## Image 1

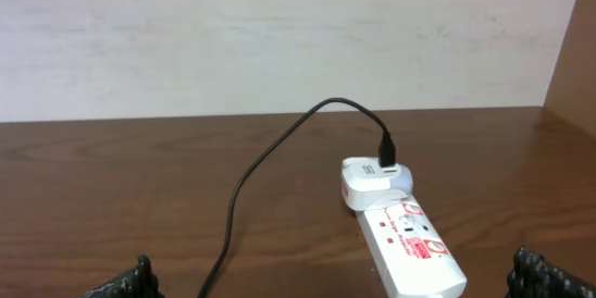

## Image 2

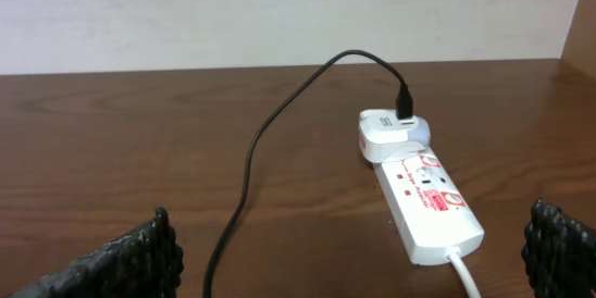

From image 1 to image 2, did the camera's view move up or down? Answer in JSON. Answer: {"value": "down"}
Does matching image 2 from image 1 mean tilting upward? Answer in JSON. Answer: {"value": "no"}
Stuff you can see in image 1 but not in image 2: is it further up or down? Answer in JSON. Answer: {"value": "up"}
